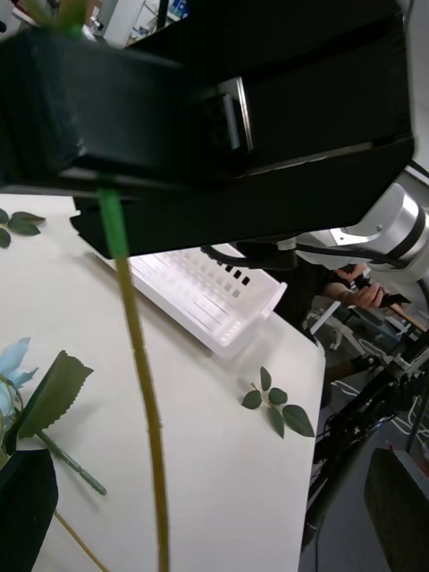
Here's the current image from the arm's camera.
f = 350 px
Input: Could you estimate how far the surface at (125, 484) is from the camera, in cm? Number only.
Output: 34.3
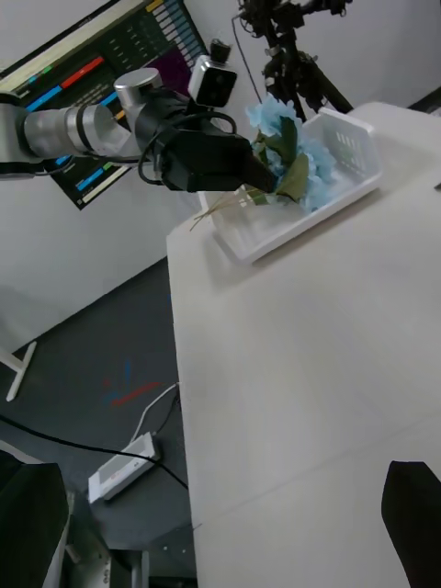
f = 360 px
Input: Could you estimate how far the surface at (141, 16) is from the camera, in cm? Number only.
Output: 181.7
